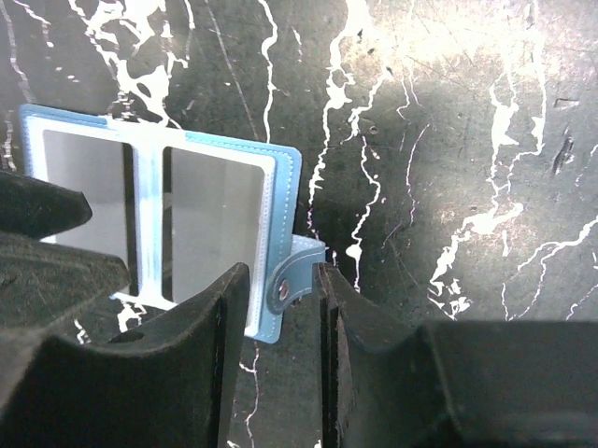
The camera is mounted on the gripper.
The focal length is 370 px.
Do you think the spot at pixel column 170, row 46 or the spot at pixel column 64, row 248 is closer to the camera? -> spot at pixel column 64, row 248
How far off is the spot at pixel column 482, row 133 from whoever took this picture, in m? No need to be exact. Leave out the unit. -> 0.14
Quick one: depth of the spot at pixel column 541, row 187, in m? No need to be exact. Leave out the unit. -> 0.14
